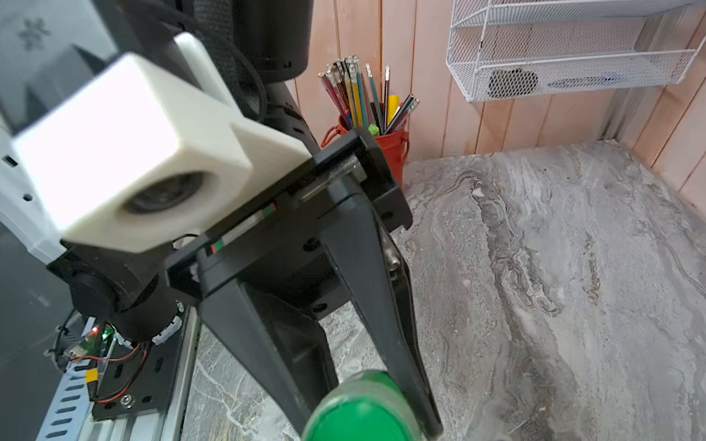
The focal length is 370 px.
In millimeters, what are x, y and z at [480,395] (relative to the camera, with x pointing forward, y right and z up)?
(353, 130, -167)

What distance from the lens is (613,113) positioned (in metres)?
0.694

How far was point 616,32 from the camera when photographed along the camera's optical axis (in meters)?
0.595

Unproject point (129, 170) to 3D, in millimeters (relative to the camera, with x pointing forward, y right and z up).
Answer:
(70, -39, 8)

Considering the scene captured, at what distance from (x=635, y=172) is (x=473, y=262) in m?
0.365

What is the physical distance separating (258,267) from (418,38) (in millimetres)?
555

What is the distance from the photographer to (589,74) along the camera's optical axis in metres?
0.527

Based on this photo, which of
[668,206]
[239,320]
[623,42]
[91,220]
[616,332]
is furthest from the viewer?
[623,42]

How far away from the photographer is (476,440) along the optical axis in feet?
1.060

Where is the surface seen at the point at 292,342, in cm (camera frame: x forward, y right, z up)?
(14.5, -2.4, -4.5)

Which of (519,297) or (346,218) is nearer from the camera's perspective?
(346,218)

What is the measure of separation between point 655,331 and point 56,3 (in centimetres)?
52.8

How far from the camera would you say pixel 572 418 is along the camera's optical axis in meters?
0.327

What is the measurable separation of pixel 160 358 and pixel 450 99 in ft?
1.874

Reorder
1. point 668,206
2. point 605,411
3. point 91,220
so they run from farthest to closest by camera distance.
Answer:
point 668,206 > point 605,411 > point 91,220

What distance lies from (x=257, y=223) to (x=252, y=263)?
0.60 inches

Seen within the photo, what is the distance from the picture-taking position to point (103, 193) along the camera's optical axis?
2.78 inches

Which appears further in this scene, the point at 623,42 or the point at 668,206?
the point at 623,42

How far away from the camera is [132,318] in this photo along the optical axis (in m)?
0.386

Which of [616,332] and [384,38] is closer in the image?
[616,332]

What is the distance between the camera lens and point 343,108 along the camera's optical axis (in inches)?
20.54

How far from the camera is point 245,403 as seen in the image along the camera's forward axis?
0.372 m

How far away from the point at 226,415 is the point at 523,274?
1.239 ft
